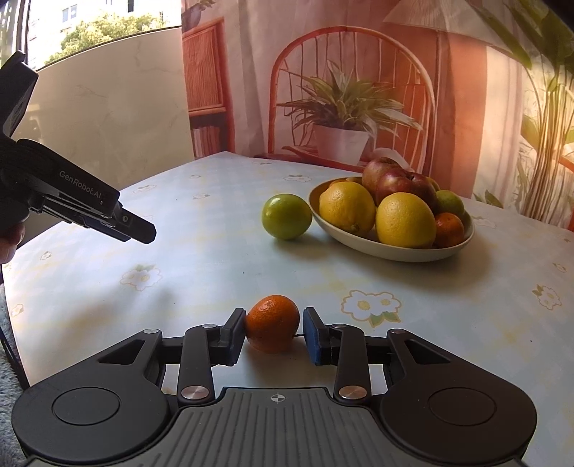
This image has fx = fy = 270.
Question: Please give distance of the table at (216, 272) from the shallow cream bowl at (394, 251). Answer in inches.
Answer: approx 6.0 in

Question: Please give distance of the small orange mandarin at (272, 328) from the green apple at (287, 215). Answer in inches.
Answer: approx 5.6 in

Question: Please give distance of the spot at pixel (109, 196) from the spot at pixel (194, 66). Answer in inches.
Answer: approx 29.5 in

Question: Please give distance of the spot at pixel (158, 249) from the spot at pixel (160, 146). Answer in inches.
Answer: approx 34.2 in

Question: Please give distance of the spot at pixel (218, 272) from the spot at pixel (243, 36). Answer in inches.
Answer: approx 25.9 in

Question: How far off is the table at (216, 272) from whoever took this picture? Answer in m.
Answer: It's roughly 0.233 m from the lens.

